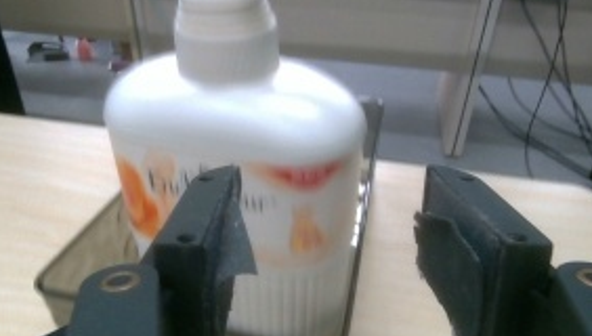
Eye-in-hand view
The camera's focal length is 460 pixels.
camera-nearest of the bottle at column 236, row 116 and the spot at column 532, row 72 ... bottle at column 236, row 116
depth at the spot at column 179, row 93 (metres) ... 0.153
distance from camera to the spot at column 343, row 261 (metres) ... 0.188
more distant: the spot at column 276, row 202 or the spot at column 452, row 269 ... spot at column 276, row 202
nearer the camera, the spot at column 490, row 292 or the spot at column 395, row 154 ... spot at column 490, row 292
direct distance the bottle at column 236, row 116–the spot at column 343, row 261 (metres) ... 0.079
